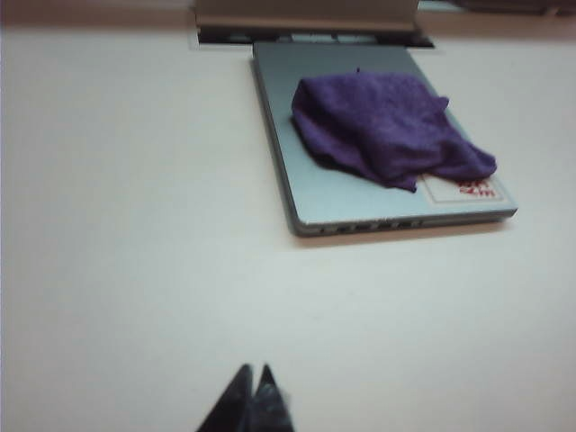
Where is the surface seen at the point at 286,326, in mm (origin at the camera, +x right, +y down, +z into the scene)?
(-7, 86, 320)

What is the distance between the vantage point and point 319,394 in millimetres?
289

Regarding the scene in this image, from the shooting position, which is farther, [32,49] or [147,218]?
[32,49]

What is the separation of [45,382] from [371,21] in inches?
27.56

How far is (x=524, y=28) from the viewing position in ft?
2.539

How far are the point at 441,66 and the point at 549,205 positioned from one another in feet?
0.959

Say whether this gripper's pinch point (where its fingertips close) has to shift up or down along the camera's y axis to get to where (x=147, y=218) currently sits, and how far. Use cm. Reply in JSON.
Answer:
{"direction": "up", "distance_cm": 3.7}

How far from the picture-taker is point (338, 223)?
0.373 meters

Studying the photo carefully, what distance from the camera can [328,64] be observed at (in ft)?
1.829

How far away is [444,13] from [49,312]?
2.625ft

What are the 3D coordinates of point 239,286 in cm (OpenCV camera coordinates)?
(-4.6, 5.8, 33.8)

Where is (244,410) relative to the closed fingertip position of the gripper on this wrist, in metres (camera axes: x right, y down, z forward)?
(-0.001, 0.002, -0.010)

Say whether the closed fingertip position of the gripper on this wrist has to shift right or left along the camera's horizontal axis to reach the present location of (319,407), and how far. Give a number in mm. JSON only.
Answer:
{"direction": "right", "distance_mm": 26}

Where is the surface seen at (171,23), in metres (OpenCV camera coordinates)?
(-0.188, -0.293, 0.622)

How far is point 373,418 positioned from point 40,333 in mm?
243

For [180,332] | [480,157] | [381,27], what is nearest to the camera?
[180,332]

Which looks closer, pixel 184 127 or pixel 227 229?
pixel 227 229

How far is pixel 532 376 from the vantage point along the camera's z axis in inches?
12.46

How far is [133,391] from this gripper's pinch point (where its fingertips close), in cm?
22.2

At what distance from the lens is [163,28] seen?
0.610 m

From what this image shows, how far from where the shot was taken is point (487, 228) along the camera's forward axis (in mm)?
416

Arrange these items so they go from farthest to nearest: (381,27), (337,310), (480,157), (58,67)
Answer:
1. (381,27)
2. (58,67)
3. (480,157)
4. (337,310)

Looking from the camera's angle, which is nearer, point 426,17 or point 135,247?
point 135,247

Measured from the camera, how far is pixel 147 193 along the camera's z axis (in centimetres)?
39.3

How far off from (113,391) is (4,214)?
19.8 cm

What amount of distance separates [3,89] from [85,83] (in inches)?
3.53

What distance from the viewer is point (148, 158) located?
425 millimetres
